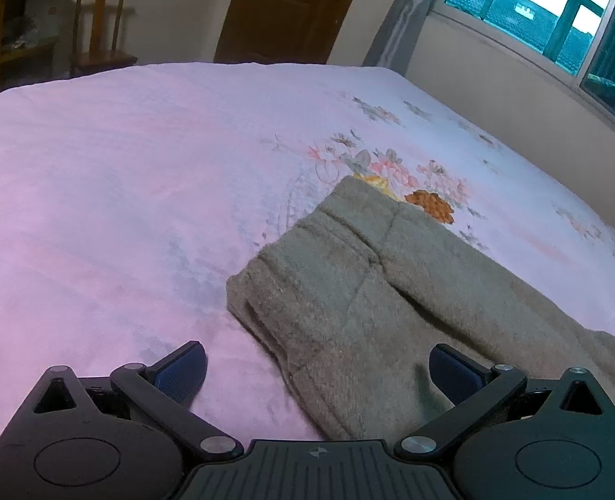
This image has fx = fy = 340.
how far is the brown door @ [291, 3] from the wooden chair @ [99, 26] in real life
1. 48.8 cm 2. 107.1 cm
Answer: 2.
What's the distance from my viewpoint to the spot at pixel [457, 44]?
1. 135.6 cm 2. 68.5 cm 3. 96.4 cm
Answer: 1.
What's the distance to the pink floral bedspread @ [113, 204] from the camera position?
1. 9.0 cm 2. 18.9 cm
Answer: 2.
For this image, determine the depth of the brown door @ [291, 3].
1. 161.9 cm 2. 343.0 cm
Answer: 1.
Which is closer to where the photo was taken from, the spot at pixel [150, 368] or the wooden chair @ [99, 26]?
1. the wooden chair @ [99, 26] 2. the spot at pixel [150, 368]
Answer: 2.
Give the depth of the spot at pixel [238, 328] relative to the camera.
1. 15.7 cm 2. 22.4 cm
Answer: 1.
